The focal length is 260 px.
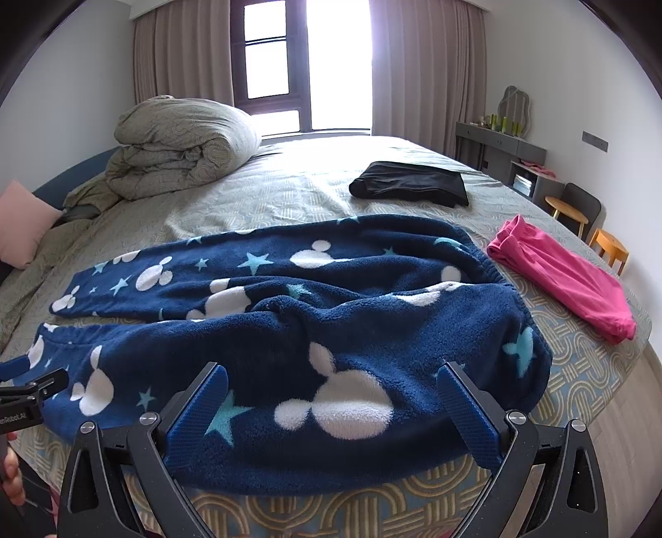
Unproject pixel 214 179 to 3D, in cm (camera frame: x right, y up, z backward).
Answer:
(-42.2, 39.1, -77.7)

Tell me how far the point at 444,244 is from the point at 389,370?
19.0cm

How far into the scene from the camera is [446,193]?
0.503 meters

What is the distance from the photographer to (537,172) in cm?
123.3

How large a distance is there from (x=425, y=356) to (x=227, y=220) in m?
0.473

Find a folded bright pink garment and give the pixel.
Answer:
(567, 277)

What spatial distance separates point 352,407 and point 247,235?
0.336 m

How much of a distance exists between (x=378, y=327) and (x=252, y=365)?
0.112 metres

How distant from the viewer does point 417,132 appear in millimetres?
1910

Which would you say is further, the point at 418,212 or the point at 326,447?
the point at 418,212

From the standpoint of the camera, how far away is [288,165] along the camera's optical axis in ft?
2.737

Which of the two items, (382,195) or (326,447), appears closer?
(326,447)

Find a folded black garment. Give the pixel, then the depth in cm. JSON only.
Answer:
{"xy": [410, 188], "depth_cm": 52.5}

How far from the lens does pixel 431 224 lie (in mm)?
337

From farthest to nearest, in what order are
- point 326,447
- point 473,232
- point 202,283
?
point 473,232
point 202,283
point 326,447

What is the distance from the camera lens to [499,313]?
186 millimetres

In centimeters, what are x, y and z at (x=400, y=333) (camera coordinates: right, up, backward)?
(6.0, -3.9, -21.9)

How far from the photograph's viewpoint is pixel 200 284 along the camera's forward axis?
29.7 centimetres

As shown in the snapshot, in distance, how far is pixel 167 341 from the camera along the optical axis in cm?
19.8

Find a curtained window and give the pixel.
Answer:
[298, 62]
